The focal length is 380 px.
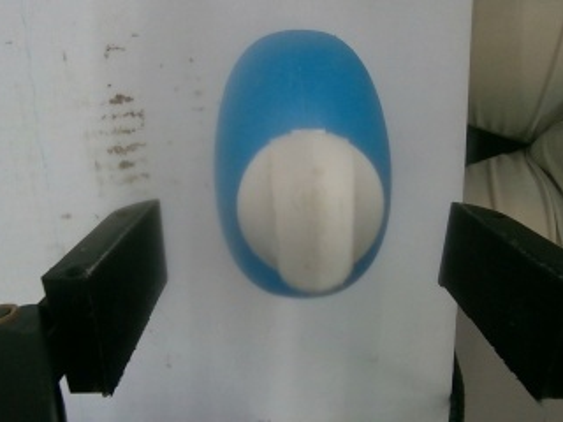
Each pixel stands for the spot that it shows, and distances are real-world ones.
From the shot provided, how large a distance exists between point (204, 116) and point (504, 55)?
0.296 m

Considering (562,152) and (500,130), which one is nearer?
(562,152)

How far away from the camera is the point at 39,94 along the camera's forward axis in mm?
259

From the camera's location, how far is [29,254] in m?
0.279

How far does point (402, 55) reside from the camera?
257 mm

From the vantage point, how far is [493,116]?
0.419m

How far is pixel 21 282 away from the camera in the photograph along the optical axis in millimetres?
282

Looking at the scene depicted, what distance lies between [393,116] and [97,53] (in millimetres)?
207

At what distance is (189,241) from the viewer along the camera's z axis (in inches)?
10.93

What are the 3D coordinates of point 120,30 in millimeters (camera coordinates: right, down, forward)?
(-109, -122, 253)

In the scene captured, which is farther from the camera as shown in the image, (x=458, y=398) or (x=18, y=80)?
(x=458, y=398)

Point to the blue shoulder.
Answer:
[301,106]

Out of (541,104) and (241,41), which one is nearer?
(241,41)

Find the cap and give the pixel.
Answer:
[310,215]

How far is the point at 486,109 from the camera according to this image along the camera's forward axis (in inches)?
16.29

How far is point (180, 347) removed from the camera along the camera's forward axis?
0.292 metres

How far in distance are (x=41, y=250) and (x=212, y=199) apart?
0.136 metres

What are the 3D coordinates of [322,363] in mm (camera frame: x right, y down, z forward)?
(31, 117, 295)

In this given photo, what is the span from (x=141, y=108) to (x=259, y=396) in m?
0.235
